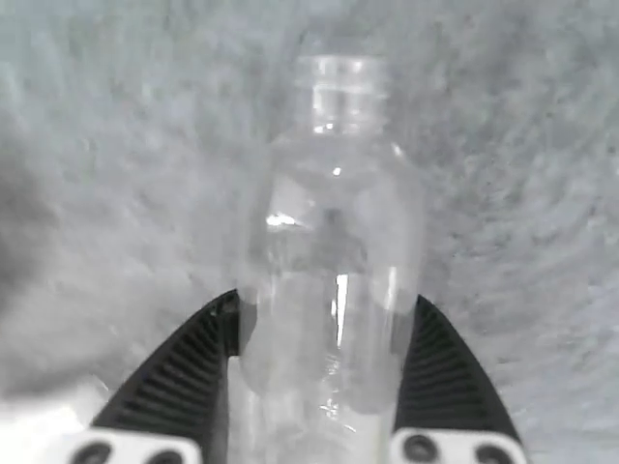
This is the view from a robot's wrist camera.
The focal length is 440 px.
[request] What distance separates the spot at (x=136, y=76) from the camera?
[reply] 11.1 cm
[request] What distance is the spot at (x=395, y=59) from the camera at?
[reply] 10.7 cm
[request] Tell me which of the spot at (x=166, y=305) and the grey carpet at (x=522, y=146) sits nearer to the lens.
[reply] the grey carpet at (x=522, y=146)
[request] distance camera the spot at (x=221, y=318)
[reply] 11.5 cm
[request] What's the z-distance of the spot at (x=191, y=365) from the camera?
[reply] 9.7 cm
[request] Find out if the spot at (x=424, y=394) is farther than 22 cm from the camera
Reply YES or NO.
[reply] NO
